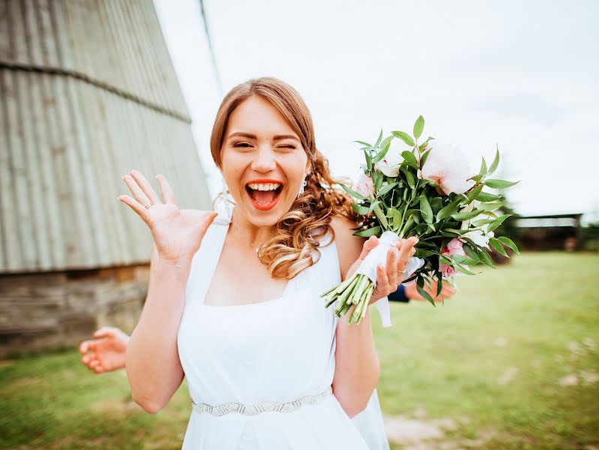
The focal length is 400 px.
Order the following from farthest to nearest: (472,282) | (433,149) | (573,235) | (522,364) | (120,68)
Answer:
(573,235) → (472,282) → (120,68) → (522,364) → (433,149)

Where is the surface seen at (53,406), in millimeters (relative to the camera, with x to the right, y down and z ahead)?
(-2889, 2132, 4690)

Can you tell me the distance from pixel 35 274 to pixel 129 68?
404 centimetres

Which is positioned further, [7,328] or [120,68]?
[120,68]

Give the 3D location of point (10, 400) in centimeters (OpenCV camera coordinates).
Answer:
(-348, 210, 480)

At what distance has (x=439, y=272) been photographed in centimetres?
176

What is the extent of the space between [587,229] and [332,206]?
77.2ft

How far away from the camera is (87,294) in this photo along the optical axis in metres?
6.21

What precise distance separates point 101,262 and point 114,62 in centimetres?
361

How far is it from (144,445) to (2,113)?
516cm

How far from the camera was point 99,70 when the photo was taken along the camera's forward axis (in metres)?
6.76

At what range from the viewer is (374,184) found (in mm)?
1756

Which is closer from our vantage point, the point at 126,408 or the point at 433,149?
the point at 433,149

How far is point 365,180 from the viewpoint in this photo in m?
1.81

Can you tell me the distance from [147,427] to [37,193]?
12.8ft

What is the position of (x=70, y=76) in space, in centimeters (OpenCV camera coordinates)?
(-361, -233, 630)

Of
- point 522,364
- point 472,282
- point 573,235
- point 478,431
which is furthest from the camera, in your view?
point 573,235

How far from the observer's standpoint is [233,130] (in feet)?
5.89

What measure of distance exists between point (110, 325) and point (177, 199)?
2.83 metres

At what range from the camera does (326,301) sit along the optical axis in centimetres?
168

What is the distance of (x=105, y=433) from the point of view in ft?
13.6

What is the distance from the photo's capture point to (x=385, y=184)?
1.71 m

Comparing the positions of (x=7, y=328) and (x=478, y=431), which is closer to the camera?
(x=478, y=431)
